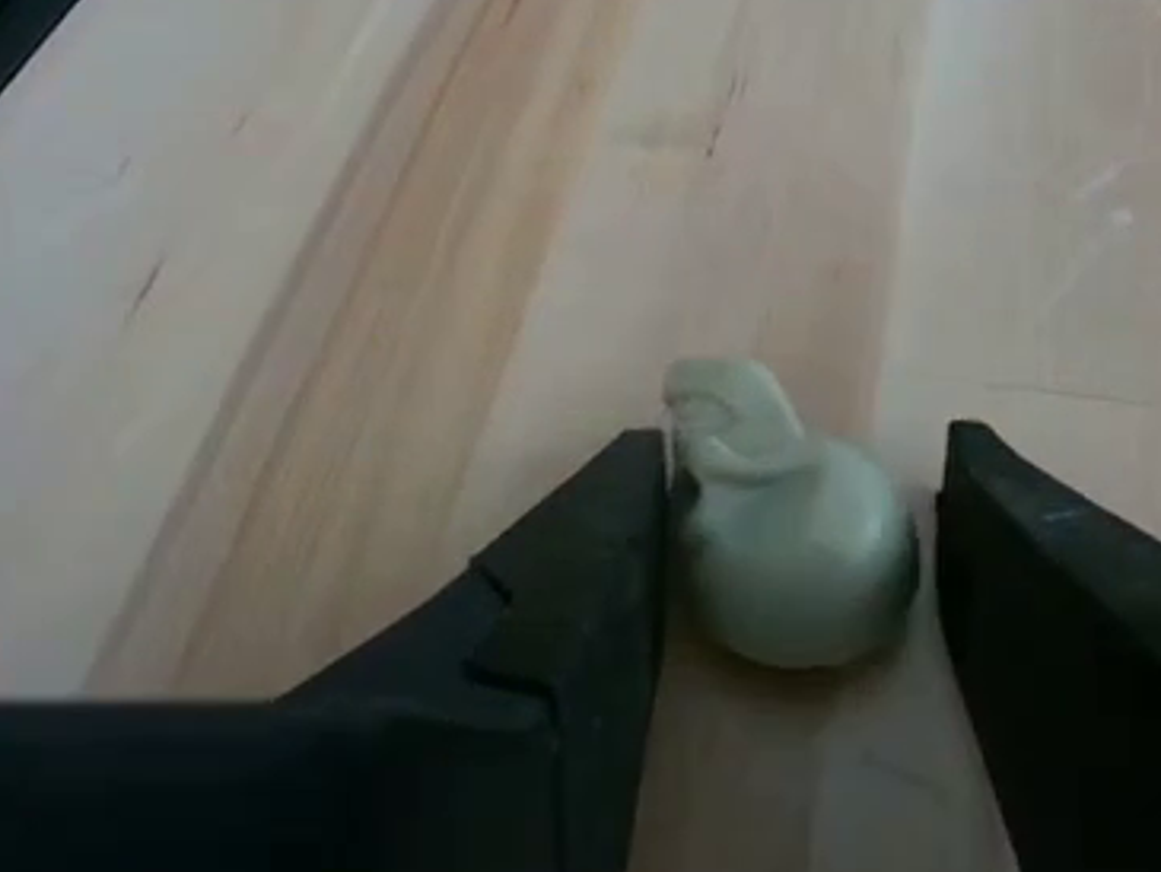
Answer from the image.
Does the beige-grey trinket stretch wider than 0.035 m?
no

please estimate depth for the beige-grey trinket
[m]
0.096 m

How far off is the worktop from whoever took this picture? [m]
0.143 m

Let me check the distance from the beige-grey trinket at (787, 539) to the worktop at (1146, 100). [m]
0.087 m

